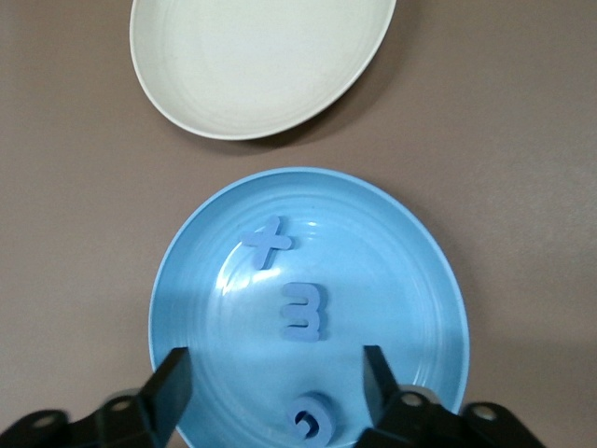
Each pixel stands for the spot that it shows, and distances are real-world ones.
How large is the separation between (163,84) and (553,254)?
0.935ft

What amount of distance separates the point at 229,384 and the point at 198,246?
0.09 m

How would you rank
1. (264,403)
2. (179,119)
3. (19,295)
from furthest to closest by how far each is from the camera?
1. (19,295)
2. (179,119)
3. (264,403)

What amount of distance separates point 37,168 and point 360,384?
12.95 inches

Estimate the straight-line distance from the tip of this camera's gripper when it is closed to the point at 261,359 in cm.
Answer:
7.7

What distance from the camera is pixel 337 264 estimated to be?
224 millimetres

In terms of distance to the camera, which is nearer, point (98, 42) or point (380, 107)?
point (380, 107)

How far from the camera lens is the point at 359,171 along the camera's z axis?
23.6cm

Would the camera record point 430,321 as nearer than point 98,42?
Yes

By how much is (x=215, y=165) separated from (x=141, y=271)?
0.331 feet

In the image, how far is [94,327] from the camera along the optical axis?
287 mm

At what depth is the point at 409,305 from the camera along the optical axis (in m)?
0.21

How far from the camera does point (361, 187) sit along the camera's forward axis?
20.1 cm

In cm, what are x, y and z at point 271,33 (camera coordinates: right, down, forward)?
(-2.1, -14.0, 26.1)

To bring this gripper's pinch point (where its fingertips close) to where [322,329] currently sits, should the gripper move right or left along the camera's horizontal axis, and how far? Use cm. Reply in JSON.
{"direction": "right", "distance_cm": 2.4}

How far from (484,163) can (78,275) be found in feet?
1.04

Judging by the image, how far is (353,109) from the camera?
24.1 cm

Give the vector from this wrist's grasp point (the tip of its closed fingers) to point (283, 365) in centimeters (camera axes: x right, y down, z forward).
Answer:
(0.0, 2.9, 6.5)

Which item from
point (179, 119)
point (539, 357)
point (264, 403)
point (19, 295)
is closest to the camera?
point (539, 357)

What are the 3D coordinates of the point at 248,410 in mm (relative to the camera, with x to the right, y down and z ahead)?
(-34, 118, 230)

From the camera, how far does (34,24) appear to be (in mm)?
342

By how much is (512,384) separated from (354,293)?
0.10 metres

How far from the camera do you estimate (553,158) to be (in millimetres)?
204

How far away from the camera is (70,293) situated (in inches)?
11.75

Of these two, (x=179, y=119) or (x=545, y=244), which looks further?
(x=179, y=119)

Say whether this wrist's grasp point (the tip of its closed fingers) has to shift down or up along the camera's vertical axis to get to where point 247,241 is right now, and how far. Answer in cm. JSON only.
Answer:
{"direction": "up", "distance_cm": 4.9}

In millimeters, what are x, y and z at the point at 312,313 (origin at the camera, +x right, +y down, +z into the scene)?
(7, 54, 222)
